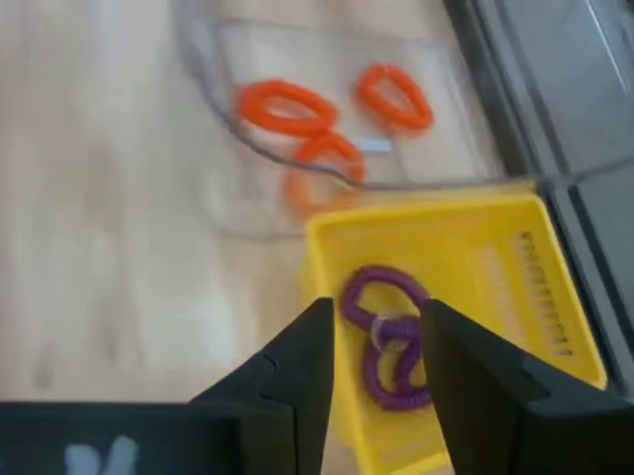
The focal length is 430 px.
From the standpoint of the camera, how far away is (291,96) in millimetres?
251

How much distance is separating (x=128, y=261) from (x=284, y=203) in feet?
0.276

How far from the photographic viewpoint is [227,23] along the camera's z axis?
0.862 feet

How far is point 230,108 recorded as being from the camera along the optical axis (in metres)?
0.245

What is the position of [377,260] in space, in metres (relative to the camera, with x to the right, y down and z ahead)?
(0.034, 0.013, 0.241)

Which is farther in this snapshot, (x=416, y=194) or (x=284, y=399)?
(x=416, y=194)

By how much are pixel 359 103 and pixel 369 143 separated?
0.030 meters

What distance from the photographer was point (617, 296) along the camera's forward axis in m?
1.606

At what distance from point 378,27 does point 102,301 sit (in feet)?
0.851

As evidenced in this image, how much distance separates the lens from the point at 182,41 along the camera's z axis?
24.7cm

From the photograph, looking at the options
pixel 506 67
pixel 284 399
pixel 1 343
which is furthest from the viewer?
pixel 506 67

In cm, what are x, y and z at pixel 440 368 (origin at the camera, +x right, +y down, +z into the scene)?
(2.6, 2.7, 8.8)

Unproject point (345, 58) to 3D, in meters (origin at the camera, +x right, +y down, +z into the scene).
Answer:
(0.020, -0.121, 0.290)

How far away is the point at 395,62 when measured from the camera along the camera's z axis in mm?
308

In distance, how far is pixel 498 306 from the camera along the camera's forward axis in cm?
26.3

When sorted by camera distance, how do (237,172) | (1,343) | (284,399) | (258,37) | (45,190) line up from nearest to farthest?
1. (284,399)
2. (1,343)
3. (45,190)
4. (237,172)
5. (258,37)

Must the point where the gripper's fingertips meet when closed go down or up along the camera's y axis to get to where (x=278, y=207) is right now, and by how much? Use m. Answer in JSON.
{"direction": "up", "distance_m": 0.035}

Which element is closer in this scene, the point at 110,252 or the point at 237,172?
the point at 110,252

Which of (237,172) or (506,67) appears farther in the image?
(506,67)

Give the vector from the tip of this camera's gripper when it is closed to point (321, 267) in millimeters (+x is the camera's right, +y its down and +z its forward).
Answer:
(-14, -7, 70)

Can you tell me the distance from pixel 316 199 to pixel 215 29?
0.119 metres

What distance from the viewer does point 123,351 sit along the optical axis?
189mm

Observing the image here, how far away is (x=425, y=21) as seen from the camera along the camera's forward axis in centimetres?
33.4

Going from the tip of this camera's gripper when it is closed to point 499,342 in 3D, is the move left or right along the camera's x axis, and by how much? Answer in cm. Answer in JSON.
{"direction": "right", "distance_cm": 1.8}

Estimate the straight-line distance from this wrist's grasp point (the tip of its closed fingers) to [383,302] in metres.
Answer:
0.128

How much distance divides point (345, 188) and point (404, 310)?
0.079m

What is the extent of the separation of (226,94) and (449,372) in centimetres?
21.1
